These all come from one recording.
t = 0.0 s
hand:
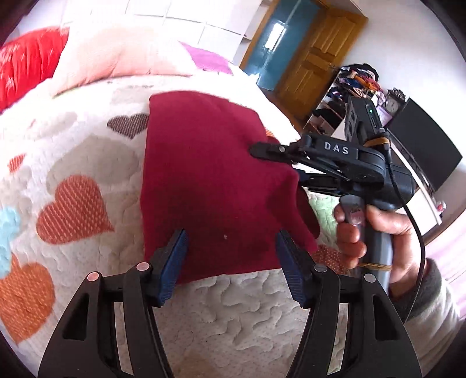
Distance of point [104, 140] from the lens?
20.6 centimetres.

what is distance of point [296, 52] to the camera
223.3 centimetres.

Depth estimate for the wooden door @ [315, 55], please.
190.4 centimetres.

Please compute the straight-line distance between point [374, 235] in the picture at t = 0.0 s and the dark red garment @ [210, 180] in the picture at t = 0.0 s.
17.2 centimetres.

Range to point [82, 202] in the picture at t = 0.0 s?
14.2 centimetres.

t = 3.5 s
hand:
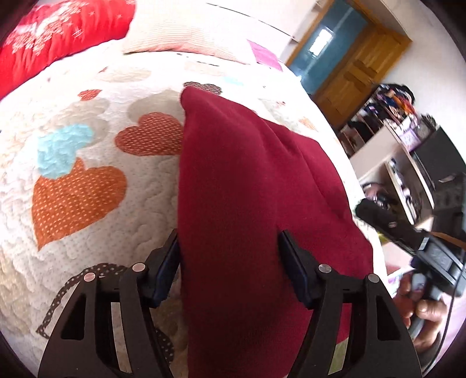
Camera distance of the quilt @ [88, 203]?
12.4 centimetres.

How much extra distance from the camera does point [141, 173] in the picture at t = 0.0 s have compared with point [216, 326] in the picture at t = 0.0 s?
7.8 centimetres.

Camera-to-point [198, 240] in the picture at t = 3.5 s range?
9.9 centimetres.

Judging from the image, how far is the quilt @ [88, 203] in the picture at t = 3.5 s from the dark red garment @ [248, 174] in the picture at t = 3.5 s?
14.3 centimetres.

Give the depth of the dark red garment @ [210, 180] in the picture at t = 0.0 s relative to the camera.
16.1 centimetres.

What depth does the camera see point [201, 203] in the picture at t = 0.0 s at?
15.1 centimetres.

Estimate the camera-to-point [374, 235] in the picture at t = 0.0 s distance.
13.1 centimetres.

